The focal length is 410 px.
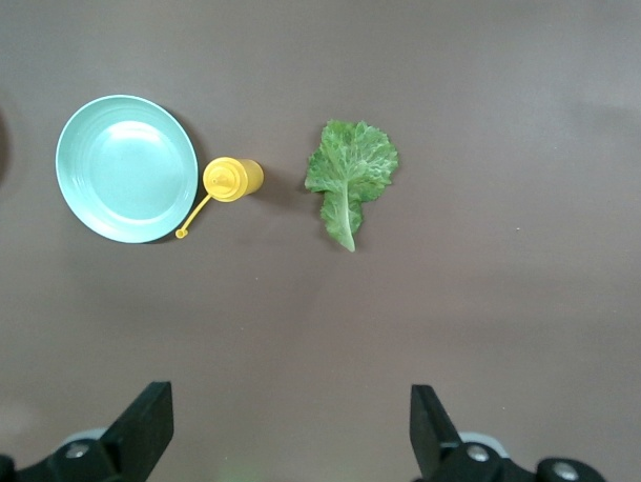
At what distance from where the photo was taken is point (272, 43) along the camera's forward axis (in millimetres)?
541

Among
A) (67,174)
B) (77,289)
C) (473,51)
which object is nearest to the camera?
(473,51)

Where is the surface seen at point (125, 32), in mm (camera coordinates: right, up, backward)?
(-262, 281, -547)

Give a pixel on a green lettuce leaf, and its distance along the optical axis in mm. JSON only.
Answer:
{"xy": [352, 177], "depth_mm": 548}

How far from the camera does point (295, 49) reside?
21.30 inches

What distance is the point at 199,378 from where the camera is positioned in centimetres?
63.8

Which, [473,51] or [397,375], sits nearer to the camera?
[473,51]

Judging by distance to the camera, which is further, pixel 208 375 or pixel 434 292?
pixel 208 375

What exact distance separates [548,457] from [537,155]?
0.47 meters

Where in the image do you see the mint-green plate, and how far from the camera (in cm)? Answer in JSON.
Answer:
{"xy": [127, 166], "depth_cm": 57.5}

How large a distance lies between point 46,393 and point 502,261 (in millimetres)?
745

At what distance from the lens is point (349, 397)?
63.2cm

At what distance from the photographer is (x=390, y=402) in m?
0.63

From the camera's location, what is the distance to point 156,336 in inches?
24.73

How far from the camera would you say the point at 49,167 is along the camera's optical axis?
23.09 inches

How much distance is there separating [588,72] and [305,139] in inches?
15.08

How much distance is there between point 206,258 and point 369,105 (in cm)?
31.7

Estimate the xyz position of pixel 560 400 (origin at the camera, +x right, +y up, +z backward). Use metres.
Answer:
(0.370, -0.246, -0.617)

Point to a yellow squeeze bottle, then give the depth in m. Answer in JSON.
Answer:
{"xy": [230, 179], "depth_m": 0.426}

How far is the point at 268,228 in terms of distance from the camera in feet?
1.93
